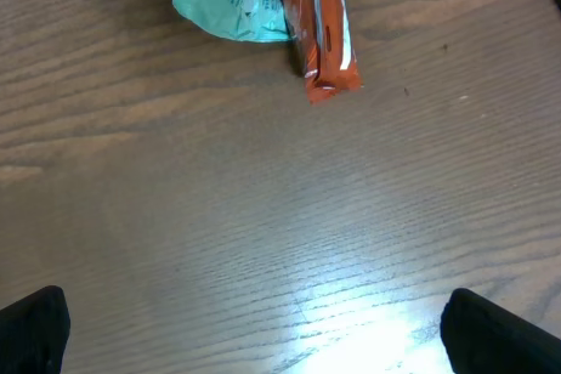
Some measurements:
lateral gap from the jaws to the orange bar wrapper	right 4 cm
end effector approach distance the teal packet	17 cm
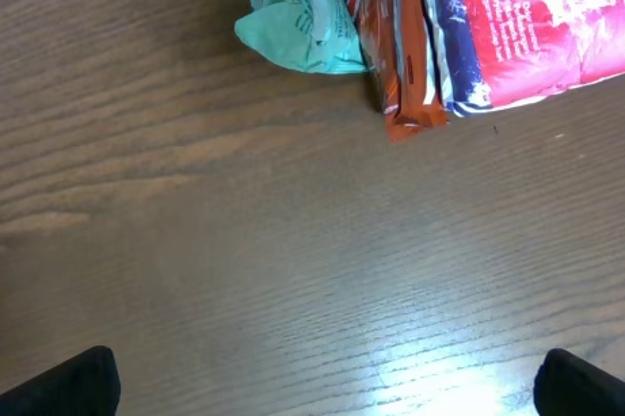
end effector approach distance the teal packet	17 cm
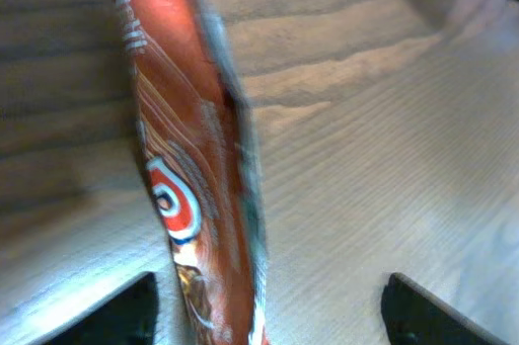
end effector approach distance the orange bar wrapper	3 cm
